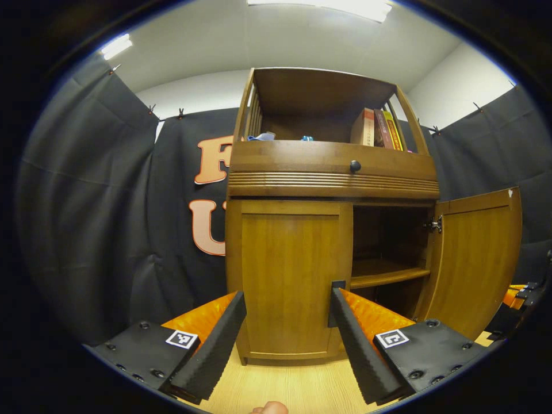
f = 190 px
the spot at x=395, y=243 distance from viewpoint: 60.9 centimeters
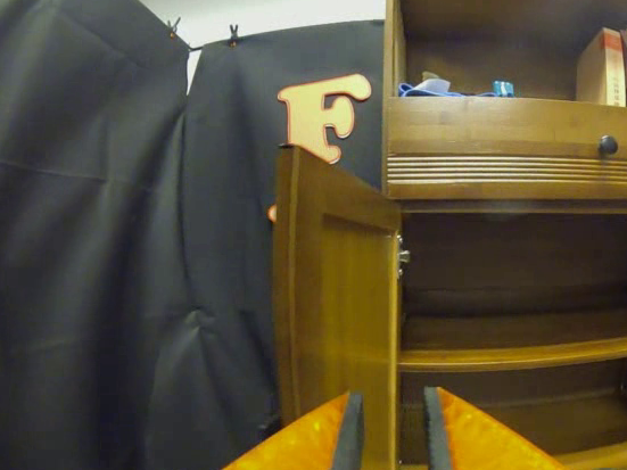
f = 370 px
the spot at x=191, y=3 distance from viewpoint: 180.2 centimeters
